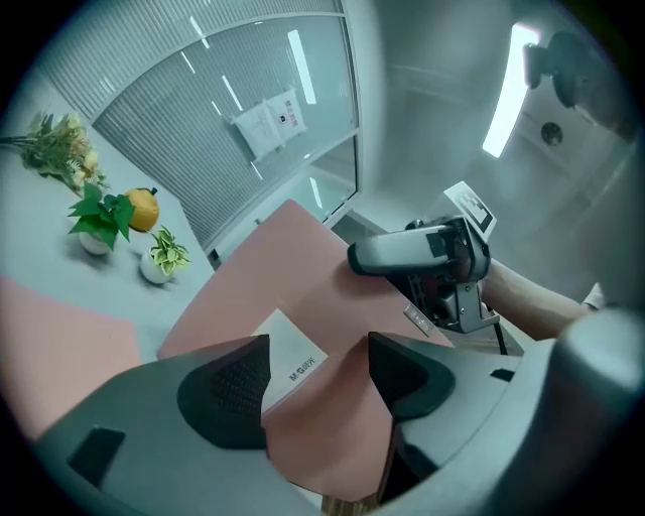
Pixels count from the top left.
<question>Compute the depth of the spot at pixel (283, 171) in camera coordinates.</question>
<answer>3.7 feet</answer>
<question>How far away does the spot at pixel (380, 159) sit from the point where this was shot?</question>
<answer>6.2 feet</answer>
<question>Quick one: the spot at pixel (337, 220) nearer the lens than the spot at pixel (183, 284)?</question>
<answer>no</answer>
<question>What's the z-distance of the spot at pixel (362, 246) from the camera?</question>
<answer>0.3 feet</answer>
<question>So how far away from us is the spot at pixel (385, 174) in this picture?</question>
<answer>7.4 feet</answer>
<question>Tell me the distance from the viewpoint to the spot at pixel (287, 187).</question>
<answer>7.8 feet</answer>
